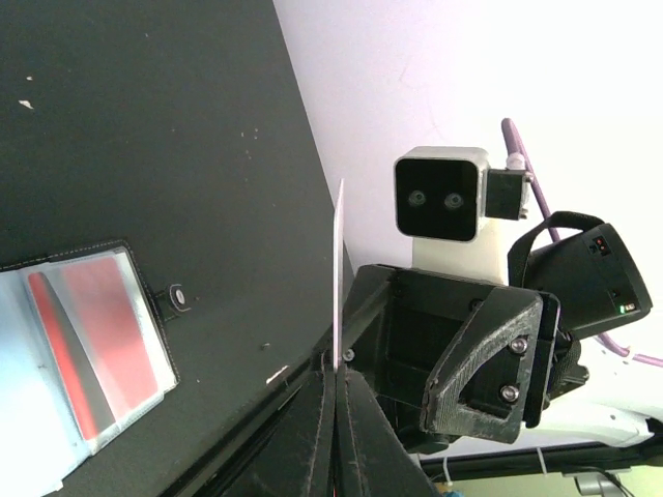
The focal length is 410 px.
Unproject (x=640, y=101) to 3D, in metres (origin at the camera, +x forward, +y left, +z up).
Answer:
(0.600, -0.461, 0.224)

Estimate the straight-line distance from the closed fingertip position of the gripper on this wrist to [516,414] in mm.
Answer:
114

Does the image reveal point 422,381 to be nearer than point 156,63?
Yes

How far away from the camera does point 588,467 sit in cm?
64.3

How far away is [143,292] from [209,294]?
7.4cm

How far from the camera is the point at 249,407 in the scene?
32.9 cm

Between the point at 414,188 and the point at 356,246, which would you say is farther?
the point at 356,246

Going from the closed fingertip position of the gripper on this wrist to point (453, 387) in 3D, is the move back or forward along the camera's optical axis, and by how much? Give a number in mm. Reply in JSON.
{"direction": "forward", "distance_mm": 36}

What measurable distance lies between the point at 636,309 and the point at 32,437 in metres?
0.299

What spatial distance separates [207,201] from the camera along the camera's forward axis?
35.1 cm

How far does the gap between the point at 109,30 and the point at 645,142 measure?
705 millimetres

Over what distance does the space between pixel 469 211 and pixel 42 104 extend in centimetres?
24.1

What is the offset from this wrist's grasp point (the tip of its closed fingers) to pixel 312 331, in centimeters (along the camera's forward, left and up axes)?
(38.2, 2.4, -6.1)

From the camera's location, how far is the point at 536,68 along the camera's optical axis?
644 millimetres

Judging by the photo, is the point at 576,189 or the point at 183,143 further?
the point at 576,189

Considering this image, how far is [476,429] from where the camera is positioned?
153mm

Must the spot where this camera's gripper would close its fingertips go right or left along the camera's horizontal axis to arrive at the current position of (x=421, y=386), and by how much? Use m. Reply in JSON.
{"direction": "right", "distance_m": 0.043}

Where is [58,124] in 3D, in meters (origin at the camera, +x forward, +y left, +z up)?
(0.234, 0.160, 0.074)

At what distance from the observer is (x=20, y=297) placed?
18.0cm

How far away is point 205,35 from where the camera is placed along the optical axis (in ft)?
1.426

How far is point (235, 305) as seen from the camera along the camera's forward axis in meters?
0.349

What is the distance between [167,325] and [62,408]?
0.089 m

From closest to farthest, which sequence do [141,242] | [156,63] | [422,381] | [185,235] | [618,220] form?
1. [422,381]
2. [141,242]
3. [185,235]
4. [156,63]
5. [618,220]

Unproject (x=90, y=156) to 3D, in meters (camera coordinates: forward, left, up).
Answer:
(0.250, 0.150, 0.059)

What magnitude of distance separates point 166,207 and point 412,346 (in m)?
0.206

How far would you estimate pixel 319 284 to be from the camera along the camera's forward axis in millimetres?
536

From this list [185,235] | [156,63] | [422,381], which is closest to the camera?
[422,381]
